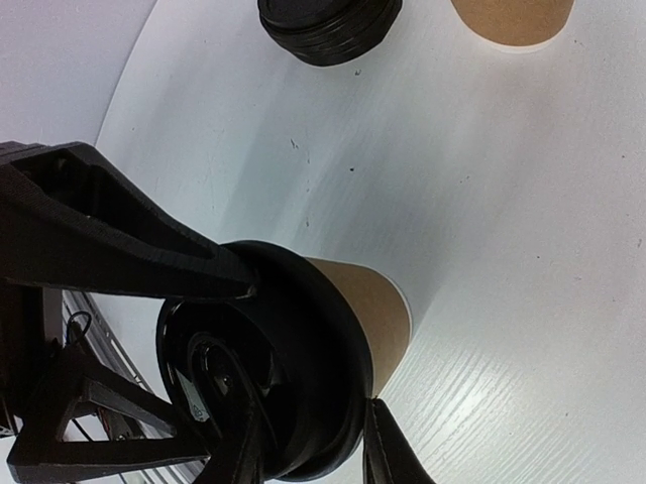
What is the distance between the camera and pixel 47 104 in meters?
0.310

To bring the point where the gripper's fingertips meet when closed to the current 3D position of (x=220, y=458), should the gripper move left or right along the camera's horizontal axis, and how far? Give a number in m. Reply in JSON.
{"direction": "left", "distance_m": 0.020}

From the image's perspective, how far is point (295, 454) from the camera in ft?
0.291

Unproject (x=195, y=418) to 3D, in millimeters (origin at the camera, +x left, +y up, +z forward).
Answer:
(46, -67, 115)

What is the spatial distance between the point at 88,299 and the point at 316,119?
1.244ft

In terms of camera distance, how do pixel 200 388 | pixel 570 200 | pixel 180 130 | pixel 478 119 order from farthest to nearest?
pixel 180 130 → pixel 478 119 → pixel 570 200 → pixel 200 388

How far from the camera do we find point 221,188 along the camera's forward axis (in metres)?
0.253

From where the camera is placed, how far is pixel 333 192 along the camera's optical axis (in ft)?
0.667

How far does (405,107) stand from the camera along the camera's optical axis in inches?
7.11

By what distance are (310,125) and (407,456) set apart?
194 millimetres

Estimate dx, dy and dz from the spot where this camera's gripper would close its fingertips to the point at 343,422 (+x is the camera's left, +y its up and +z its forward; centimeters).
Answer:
(-0.9, -0.2, 0.1)

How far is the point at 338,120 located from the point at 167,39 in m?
0.260

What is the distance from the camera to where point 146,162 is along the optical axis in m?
0.313

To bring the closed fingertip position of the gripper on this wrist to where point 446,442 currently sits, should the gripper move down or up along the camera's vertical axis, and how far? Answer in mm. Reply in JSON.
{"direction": "down", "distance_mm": 59}

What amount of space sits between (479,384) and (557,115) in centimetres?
14.3

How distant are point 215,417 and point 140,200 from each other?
0.245ft

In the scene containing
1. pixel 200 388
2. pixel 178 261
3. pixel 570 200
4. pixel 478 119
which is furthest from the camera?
pixel 478 119

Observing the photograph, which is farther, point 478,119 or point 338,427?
point 478,119

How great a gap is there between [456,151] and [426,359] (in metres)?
0.110

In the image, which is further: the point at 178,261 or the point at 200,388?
the point at 200,388

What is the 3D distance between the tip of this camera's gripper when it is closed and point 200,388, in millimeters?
41

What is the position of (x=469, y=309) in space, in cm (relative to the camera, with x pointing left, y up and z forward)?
(-7.7, -3.3, 16.1)

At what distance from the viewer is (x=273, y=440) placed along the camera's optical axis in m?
0.091

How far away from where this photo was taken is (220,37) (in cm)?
26.7

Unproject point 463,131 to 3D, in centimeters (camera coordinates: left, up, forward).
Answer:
(-7.7, 5.8, 16.4)

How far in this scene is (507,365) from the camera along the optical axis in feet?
0.488

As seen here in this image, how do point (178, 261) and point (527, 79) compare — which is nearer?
point (178, 261)
